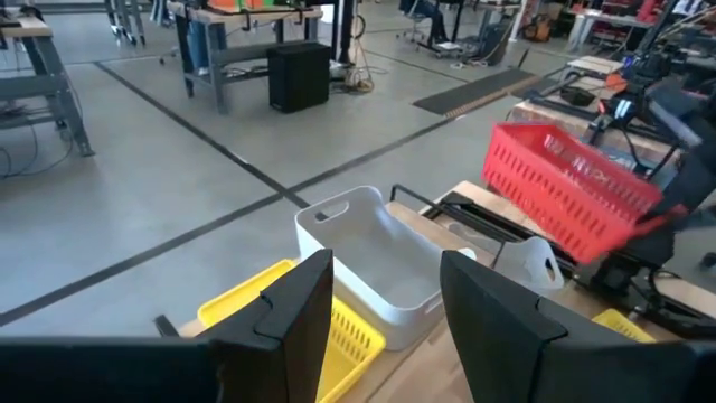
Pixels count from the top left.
The fingertips would come level with the red basket at (575, 191) after a forward move of 18.9 centimeters.
Depth-wise, along the approach, the yellow basket at (356, 341) lies in front of the fingers by 20.4 centimeters.
Aligning the fingers with the yellow basket at (356, 341), as seen in the wrist camera, takes a vertical move of 20.4 centimeters down.
For alignment with the red basket at (575, 191), the direction of travel is right.
In this image, the yellow basket at (356, 341) sits on the gripper's left.
